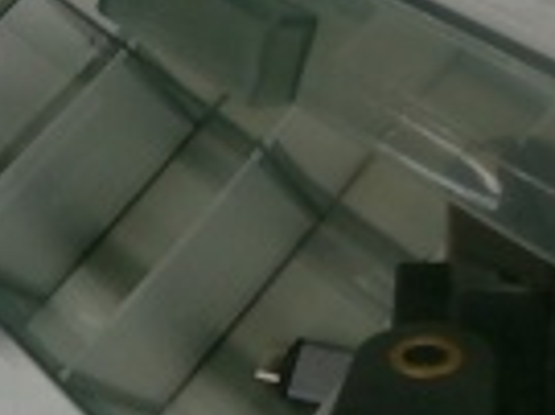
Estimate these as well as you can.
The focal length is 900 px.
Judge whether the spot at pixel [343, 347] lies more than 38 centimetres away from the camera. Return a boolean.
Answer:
False
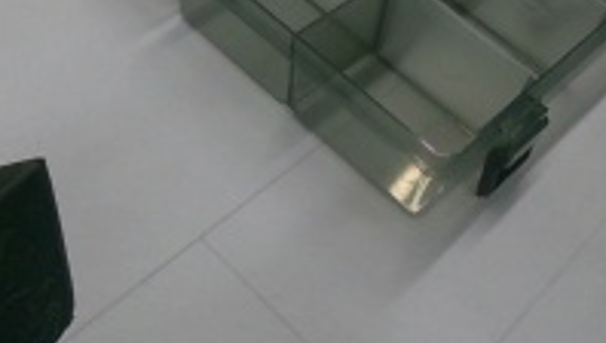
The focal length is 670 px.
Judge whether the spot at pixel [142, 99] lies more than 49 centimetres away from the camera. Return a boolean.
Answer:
False
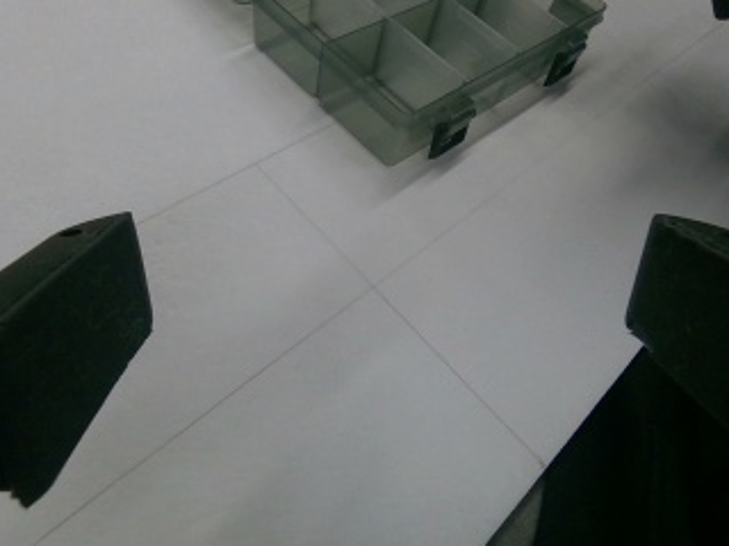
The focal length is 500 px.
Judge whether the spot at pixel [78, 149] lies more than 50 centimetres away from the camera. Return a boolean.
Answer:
False
